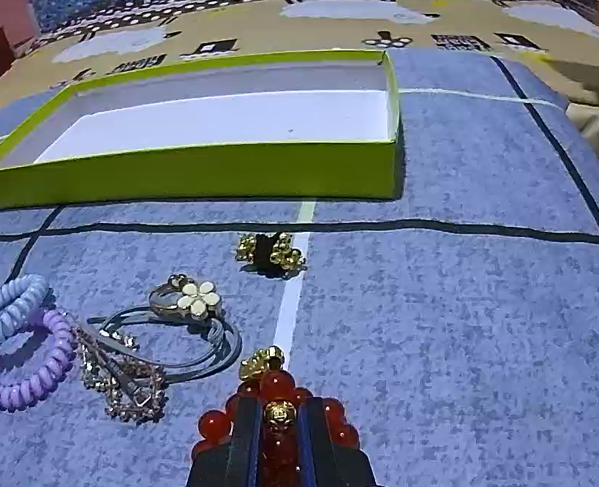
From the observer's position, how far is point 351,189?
0.226 meters

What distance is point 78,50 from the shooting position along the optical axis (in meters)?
0.929

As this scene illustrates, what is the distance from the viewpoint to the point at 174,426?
0.139m

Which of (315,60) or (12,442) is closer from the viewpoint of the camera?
(12,442)

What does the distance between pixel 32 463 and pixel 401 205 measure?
19.8cm

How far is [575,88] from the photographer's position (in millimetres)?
507

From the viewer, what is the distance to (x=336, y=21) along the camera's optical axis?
81.8cm

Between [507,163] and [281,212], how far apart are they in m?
0.136

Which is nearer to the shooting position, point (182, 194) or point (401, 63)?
point (182, 194)

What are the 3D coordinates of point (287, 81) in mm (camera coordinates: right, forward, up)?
(-8, 340, 128)

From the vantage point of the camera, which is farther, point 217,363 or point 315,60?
point 315,60

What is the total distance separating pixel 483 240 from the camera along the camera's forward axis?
0.195 meters

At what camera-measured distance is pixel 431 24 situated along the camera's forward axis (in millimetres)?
771

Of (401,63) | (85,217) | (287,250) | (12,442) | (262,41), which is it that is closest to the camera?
(12,442)

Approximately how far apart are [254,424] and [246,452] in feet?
0.039

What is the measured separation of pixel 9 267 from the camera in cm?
21.5

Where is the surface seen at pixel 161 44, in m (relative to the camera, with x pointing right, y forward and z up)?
(-0.268, 0.814, 0.407)

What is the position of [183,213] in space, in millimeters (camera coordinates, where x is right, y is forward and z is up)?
(-60, 231, 16)

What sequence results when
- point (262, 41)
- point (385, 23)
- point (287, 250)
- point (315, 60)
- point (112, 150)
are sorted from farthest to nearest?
point (385, 23), point (262, 41), point (315, 60), point (112, 150), point (287, 250)

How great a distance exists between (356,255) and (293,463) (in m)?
0.103

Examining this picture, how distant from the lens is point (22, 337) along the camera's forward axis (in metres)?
0.176

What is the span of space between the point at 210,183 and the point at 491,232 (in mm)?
143

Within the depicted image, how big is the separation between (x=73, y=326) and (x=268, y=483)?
0.104 meters
